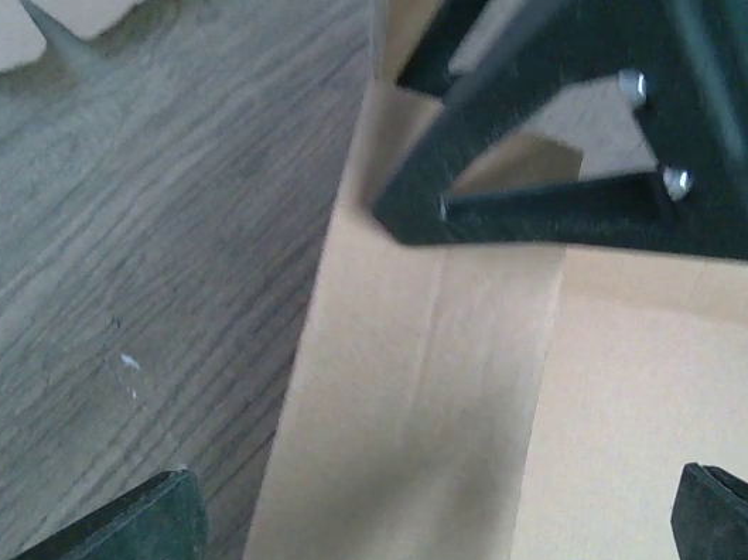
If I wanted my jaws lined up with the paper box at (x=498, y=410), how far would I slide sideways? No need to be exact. right: 14mm
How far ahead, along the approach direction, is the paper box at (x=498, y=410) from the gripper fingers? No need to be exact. 38mm
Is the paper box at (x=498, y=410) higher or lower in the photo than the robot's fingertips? higher
